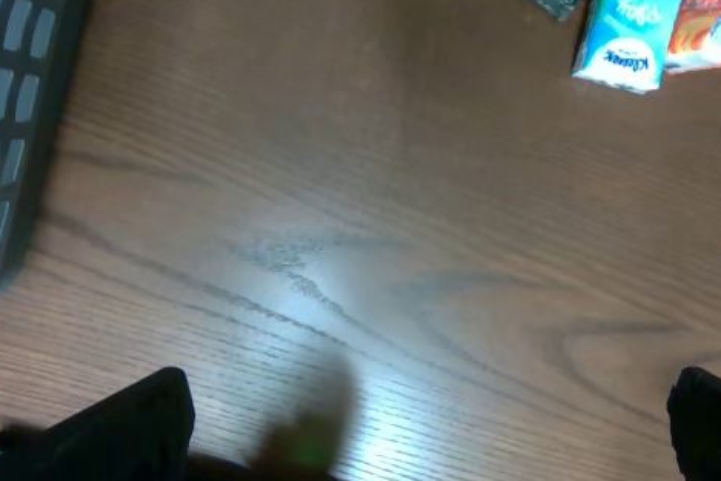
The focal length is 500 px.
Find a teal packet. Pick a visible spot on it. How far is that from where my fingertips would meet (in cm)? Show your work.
Where the fingertips would meet: at (420, 397), depth ≈ 9.5 cm
Teal packet: at (635, 3), depth ≈ 31.3 cm
Ahead = object depth − fingertip depth = 31.3 − 9.5 = 21.8 cm
Right of the fingertips ≈ 13.4 cm
Down from the fingertips ≈ -17.1 cm
Straight-line distance = √(ahead² + right² + down²) = √(21.8² + 13.4² + (-17.1)²) = 30.8 cm
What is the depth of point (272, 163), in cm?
33.4
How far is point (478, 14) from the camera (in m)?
0.336
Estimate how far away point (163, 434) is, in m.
0.089
